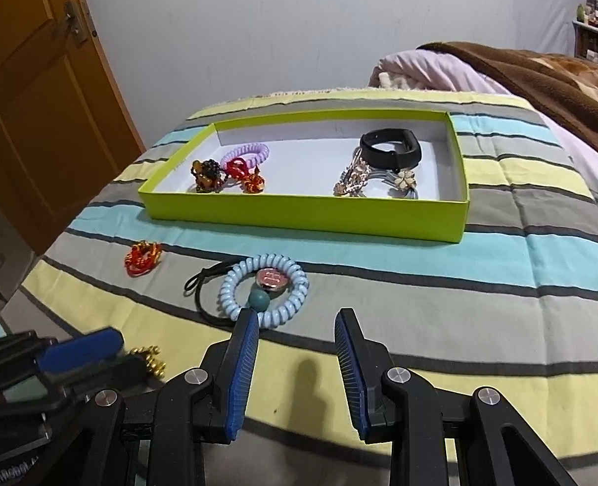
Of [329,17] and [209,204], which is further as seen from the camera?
[329,17]

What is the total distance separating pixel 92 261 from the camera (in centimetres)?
25.4

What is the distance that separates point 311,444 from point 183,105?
4.654 ft

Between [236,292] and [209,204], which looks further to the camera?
[209,204]

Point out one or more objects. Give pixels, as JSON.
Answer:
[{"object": "gold ornament", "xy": [151, 358]}, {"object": "orange door", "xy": [24, 73]}, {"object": "pale blue coil ring", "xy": [264, 288]}, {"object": "black cord", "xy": [203, 286]}]

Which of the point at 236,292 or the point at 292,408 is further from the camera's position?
the point at 236,292

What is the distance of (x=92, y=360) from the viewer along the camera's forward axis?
0.462 ft

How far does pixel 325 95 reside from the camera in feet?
1.418

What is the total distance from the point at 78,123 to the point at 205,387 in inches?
48.27

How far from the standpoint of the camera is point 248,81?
119.5 cm

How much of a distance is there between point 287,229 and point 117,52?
1.367 m

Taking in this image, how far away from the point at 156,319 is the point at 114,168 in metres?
1.094

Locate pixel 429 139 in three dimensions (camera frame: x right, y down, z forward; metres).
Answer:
(0.132, -0.105, 0.276)

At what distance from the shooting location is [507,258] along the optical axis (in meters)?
0.163

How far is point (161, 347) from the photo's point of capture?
0.172 m

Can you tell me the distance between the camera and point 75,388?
0.103 metres

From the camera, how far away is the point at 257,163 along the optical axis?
0.304 metres

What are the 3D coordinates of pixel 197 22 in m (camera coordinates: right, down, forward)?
(-0.416, -0.914, 0.967)
